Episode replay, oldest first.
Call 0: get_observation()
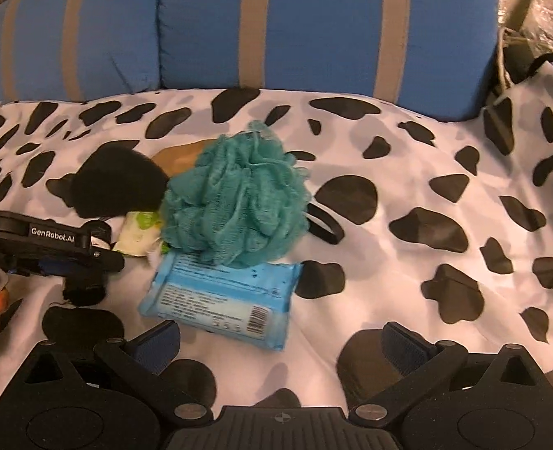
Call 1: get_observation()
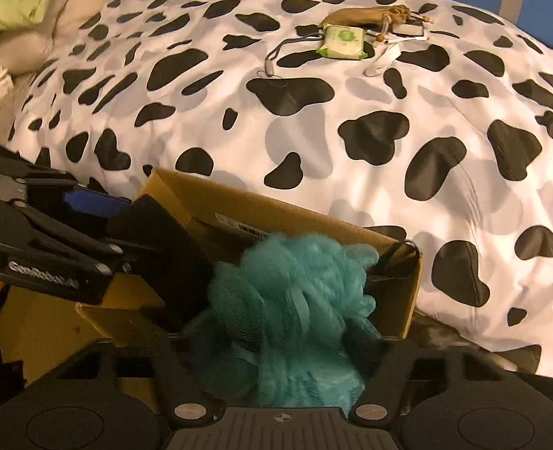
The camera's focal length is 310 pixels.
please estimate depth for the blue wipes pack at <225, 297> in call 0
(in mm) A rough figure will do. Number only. 244
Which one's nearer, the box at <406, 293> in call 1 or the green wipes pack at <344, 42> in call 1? box
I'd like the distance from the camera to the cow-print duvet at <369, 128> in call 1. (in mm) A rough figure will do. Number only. 290
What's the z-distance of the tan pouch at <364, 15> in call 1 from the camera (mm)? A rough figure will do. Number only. 373
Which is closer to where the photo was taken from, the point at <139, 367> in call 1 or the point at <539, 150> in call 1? point at <139, 367> in call 1
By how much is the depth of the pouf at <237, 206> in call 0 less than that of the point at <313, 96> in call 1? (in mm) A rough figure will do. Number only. 120
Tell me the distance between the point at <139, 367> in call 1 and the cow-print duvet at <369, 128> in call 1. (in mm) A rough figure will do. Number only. 288
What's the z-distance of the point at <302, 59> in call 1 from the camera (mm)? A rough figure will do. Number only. 369
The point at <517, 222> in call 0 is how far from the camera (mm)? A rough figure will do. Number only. 299
